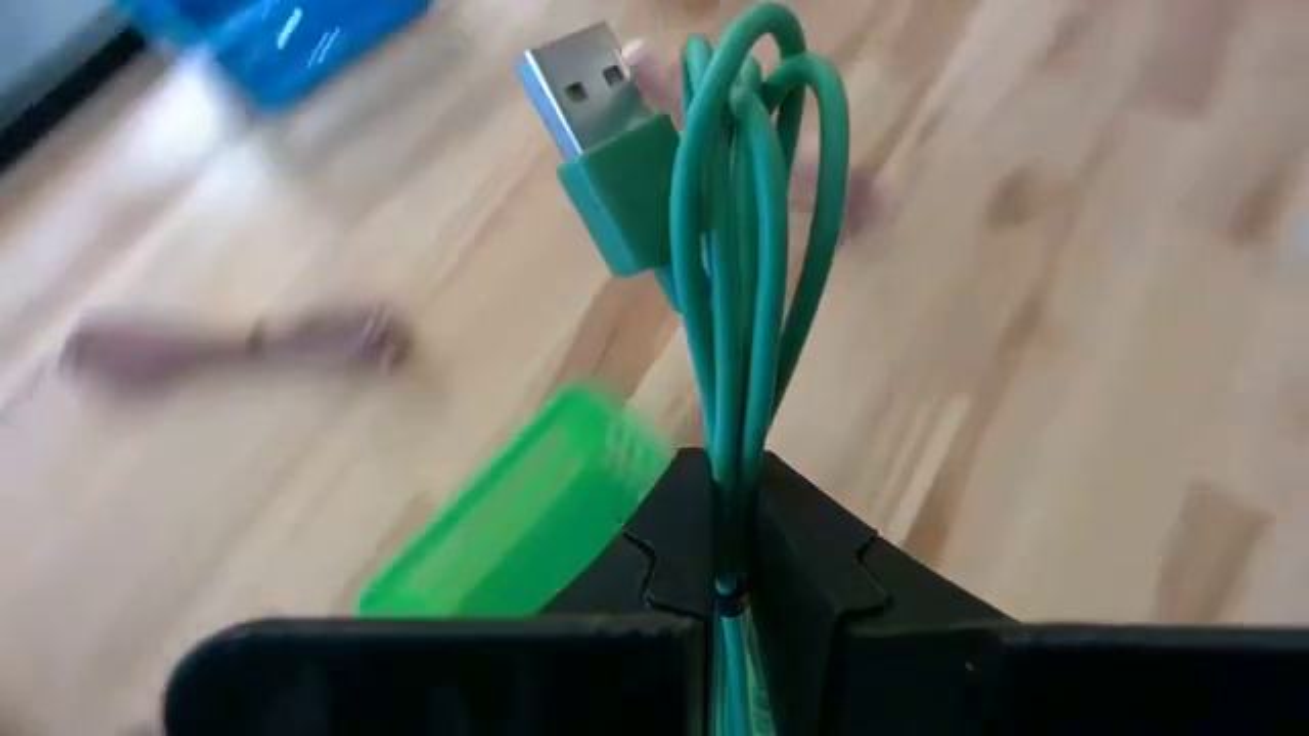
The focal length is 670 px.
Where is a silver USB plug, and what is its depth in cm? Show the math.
Position in the image: (575, 72)
Endpoints: (538, 110), (626, 66)
Apparent span = sqrt((626 - 538)^2 + (110 - 66)^2) = 98 px
Actual span: about 1.3 cm
Depth = focal length * actual span / apparent span = 670 * 1.3 / 98 = 8.9 cm
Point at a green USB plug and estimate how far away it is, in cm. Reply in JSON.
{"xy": [616, 140], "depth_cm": 8.7}
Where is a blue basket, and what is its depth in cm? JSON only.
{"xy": [279, 41], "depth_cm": 34.3}
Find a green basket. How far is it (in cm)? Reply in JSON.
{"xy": [528, 524], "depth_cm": 23.3}
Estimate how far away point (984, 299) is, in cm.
31.8
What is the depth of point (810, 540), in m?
0.07
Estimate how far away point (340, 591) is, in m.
0.27
